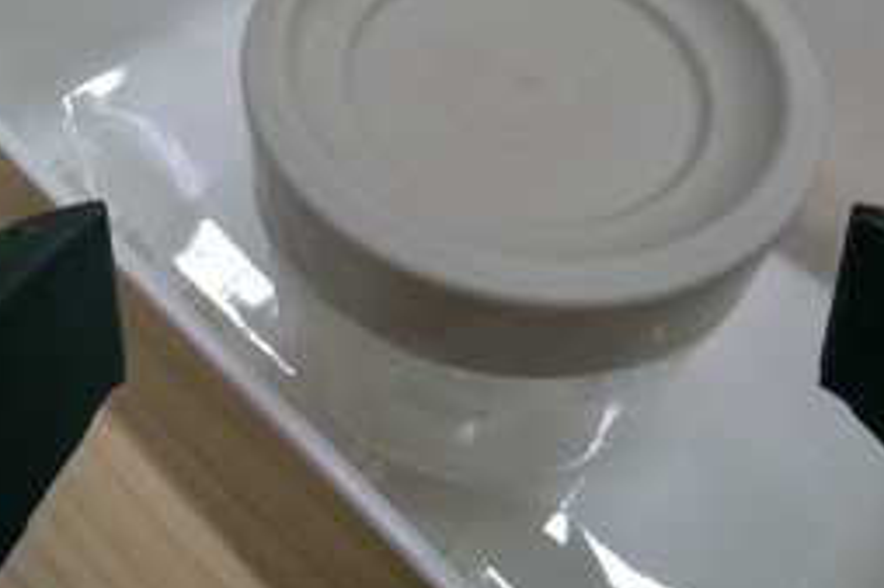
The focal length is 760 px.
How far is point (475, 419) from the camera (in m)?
0.126
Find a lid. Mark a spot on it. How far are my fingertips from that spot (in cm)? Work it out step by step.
Where the fingertips would meet: at (462, 231), depth ≈ 11.2 cm
Lid: at (534, 102), depth ≈ 10.6 cm
Forward = object depth - fingertip depth = 10.6 - 11.2 = -0.6 cm
Right of the fingertips ≈ 1.0 cm
Down from the fingertips ≈ -1.8 cm
Straight-line distance = √(forward² + right² + down²) = √((-0.6)² + 1.0² + (-1.8)²) = 2.1 cm
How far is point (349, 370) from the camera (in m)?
0.126
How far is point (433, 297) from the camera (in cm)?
8.4
